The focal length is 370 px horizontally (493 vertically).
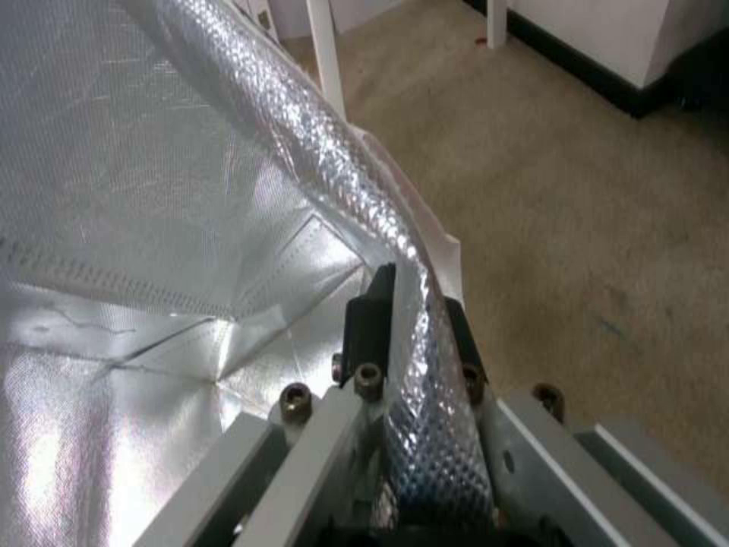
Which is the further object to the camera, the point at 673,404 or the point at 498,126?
the point at 498,126

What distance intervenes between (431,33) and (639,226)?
77.9 centimetres

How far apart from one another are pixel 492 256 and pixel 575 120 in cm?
37.3

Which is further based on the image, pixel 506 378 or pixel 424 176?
pixel 424 176

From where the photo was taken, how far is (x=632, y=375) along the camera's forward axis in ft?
1.814

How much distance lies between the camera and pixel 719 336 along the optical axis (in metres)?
0.556

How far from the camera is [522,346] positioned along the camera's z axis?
610 mm

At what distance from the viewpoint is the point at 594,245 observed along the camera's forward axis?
678 mm

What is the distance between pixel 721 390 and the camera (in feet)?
1.707

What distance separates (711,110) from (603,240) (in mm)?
375

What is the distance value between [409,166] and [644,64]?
51.1cm

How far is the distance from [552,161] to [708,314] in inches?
13.85

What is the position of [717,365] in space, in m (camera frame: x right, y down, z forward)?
(0.521, 0.097, 0.537)

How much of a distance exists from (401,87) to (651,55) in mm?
585

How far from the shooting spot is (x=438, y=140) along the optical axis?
3.012 feet

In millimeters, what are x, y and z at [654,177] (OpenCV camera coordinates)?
(580, -149, 724)

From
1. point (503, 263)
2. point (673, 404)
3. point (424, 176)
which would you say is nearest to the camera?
point (673, 404)

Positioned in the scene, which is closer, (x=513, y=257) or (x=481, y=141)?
(x=513, y=257)

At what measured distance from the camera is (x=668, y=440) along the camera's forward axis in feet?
1.649

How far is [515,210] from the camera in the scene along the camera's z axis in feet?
2.488

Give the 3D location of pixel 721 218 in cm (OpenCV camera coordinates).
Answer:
(64.1, -7.9, 65.1)

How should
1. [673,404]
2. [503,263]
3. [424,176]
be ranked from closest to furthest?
[673,404] < [503,263] < [424,176]

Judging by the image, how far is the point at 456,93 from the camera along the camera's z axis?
1.000m
